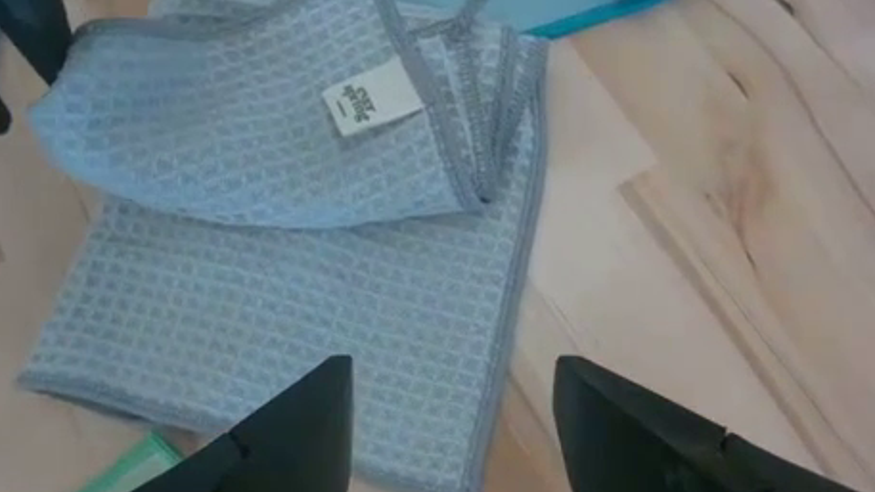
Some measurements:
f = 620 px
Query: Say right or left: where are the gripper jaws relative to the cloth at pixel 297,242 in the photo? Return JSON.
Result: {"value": "right"}
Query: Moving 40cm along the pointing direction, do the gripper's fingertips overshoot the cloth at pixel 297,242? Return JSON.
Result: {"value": true}
